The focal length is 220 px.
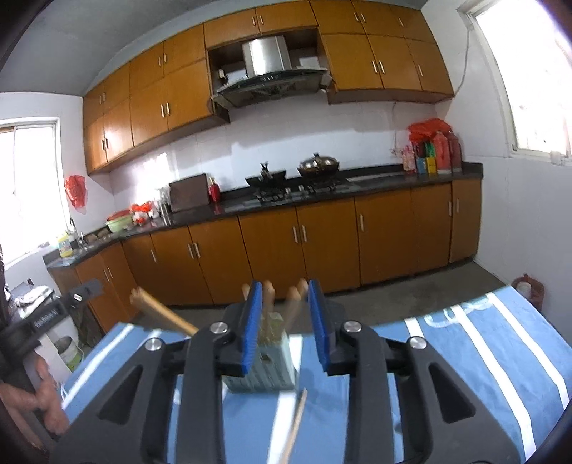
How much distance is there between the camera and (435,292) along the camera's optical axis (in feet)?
4.19

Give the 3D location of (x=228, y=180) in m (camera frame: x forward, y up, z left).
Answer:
(1.915, 0.476, 0.511)

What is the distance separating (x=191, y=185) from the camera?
6.191ft

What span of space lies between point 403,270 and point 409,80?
1.52m

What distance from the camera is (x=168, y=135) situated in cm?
155.4

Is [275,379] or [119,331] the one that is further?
[119,331]

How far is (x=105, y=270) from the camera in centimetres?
130.0

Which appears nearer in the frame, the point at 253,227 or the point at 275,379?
the point at 275,379

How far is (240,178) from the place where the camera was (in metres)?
1.90

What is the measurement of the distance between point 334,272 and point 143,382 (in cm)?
152.9

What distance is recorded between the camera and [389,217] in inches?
53.61

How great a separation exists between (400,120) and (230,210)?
1.72 metres

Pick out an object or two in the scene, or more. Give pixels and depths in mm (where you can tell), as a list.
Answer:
- pale green holder (272, 371): 291 mm
- blue cloth (501, 357)

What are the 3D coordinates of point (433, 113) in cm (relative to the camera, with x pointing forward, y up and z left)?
(157.8, 119.6, -148.5)

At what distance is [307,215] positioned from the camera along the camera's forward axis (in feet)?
4.56

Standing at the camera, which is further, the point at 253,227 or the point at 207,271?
the point at 207,271

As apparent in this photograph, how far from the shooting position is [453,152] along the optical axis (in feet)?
4.46

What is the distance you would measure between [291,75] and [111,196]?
2.34 m
